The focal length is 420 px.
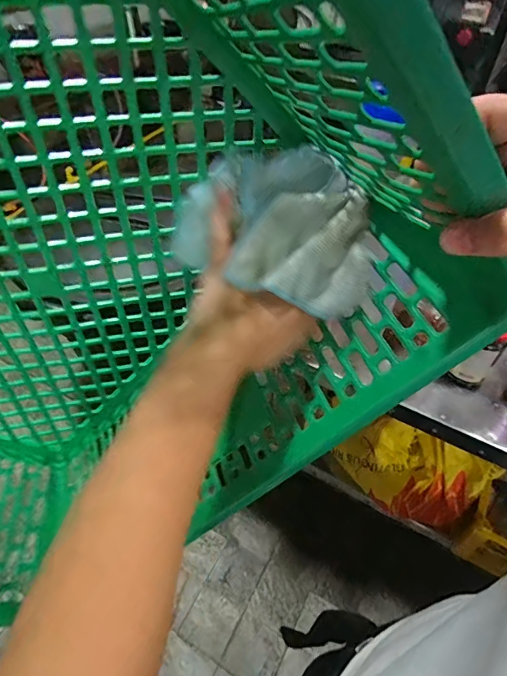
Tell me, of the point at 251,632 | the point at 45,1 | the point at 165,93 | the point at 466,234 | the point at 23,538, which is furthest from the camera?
the point at 251,632

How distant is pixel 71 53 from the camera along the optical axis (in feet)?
0.783

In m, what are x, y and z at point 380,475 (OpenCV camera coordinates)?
(0.293, 0.317, 0.958)

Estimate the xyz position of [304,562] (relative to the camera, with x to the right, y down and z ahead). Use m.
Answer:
(0.156, 0.685, 1.269)

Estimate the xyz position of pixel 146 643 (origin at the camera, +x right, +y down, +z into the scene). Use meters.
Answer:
(-0.049, 0.140, 0.191)

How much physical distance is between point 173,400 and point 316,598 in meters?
1.207

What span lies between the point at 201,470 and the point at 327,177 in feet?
0.690

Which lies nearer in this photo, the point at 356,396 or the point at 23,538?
the point at 356,396

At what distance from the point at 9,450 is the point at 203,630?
97.6cm

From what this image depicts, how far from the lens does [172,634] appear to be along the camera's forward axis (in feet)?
3.696

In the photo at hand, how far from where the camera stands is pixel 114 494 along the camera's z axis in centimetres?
22.0

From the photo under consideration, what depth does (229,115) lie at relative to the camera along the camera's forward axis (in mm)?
279

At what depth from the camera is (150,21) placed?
0.774 feet

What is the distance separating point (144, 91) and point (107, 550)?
0.266 meters

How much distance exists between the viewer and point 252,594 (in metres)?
1.192

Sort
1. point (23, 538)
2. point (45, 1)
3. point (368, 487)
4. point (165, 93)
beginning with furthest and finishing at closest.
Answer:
point (368, 487)
point (23, 538)
point (165, 93)
point (45, 1)

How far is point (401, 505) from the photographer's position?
36.70 inches

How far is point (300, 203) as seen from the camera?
287 millimetres

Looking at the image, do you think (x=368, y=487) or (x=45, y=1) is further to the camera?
(x=368, y=487)

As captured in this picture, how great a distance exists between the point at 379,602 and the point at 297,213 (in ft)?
4.200

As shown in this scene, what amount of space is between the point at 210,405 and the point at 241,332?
0.171 ft

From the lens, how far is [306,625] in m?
1.134

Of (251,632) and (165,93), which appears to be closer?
(165,93)
